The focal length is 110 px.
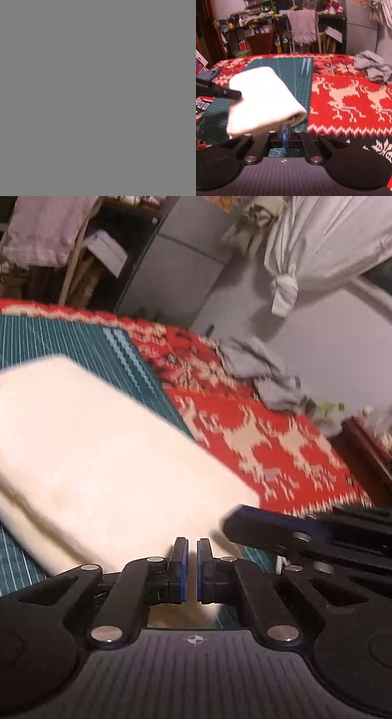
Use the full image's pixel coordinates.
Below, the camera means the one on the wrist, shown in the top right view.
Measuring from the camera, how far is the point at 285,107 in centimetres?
20.0

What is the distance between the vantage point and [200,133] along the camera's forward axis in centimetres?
20.4

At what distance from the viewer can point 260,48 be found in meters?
1.742

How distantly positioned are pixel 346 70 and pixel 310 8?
156.3cm

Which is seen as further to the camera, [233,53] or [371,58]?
[233,53]

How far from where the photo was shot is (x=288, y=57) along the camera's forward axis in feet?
1.677

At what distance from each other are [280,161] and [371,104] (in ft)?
0.906

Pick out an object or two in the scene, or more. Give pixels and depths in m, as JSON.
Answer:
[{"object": "crumpled grey garment", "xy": [375, 69], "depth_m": 0.319}, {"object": "red patterned tablecloth", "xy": [348, 98], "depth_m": 0.265}, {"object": "mat", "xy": [295, 71], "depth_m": 0.390}, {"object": "towel", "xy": [301, 25], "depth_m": 1.024}]

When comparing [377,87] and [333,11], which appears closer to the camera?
[377,87]

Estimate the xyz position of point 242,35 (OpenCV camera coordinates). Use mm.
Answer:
(-1062, -1344, 1931)

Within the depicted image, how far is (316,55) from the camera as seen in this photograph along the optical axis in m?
0.501

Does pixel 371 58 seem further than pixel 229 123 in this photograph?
Yes

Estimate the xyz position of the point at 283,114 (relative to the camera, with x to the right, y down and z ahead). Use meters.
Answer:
(-0.018, 0.028, 0.190)

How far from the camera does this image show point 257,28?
5.172 ft

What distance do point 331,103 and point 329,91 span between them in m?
0.045

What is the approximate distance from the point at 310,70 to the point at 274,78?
0.165m

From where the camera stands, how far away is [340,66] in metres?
0.402

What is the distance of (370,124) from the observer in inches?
7.76
